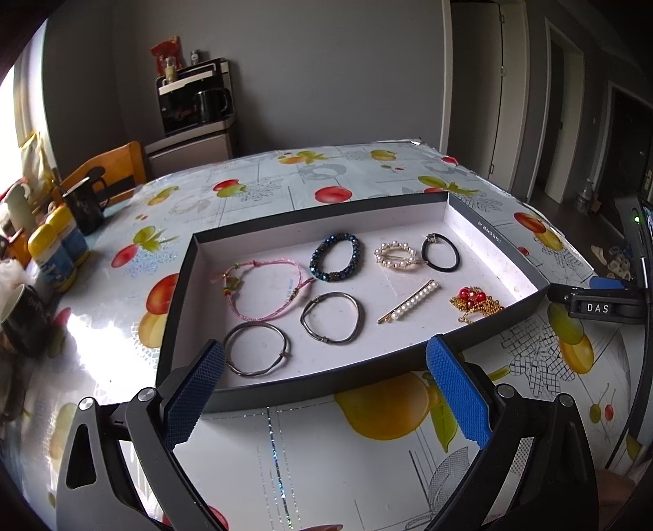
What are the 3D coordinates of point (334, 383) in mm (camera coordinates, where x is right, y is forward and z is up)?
(4, 133, -65)

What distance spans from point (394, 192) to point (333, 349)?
27.4cm

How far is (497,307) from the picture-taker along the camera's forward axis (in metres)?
0.17

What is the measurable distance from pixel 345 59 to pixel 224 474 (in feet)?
5.12

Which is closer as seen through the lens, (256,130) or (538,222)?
(538,222)

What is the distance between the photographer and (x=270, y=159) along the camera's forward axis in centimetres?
52.5

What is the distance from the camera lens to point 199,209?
36.4 centimetres

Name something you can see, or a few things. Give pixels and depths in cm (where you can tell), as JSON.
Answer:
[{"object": "pearl clip", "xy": [408, 302], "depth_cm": 19.6}, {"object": "pearl brooch", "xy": [395, 255], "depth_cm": 24.3}, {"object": "hair tie", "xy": [441, 253]}, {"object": "bead bracelet", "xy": [336, 257]}, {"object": "tray", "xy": [310, 388], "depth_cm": 13.2}, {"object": "pink cord", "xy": [265, 290]}]

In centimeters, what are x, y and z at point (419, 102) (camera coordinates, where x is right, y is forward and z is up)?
(57.1, 123.1, 104.0)

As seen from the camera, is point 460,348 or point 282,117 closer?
point 460,348

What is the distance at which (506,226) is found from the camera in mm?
282

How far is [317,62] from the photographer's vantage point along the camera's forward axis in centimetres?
99.9

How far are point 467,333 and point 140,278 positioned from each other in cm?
34.0

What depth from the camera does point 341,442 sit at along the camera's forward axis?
0.12 metres

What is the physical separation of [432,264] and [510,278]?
8.1cm

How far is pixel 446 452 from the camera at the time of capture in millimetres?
110

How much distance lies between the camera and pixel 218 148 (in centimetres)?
90.8
